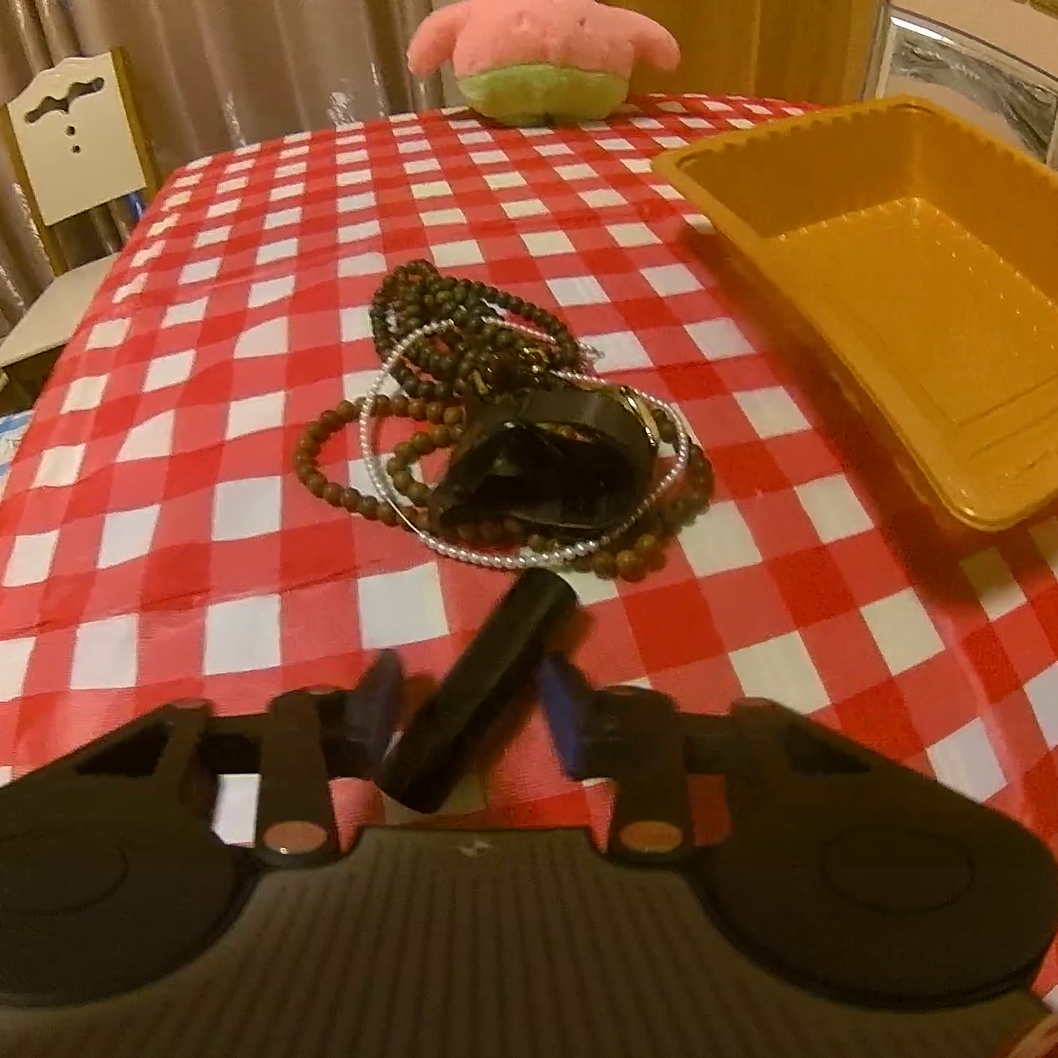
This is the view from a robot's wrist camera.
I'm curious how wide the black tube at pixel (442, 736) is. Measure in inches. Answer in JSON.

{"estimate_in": 0.7}

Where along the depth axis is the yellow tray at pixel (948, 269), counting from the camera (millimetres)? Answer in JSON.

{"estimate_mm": 235}

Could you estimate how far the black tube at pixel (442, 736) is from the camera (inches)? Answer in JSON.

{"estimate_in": 5.7}

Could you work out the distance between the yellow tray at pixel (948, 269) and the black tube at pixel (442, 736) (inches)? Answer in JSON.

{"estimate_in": 13.4}

